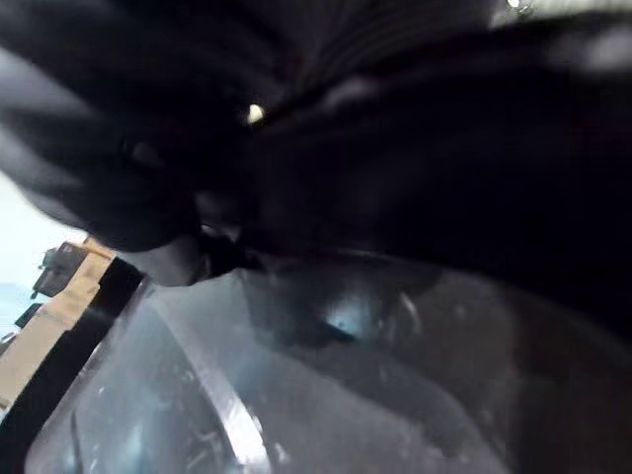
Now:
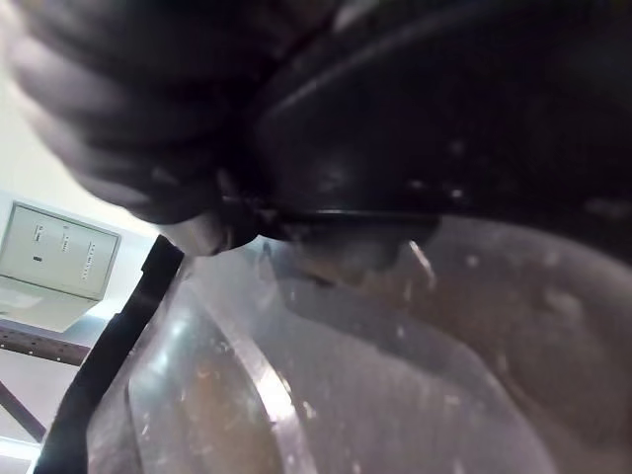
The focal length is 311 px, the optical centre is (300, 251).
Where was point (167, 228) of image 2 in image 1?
on the gripper
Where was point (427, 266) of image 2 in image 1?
moved
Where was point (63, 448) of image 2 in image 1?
out of view
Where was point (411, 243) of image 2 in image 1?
moved
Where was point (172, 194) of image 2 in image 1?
on the gripper
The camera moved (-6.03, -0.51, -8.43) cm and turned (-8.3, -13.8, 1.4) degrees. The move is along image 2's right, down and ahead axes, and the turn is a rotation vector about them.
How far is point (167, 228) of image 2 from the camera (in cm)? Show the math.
In image 1: it moves with the camera, so can't triangulate
Depth by eye ≈ 8.0 cm
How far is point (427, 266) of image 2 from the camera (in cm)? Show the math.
In image 1: it moved, so can't triangulate
Depth by eye ≈ 7.2 cm
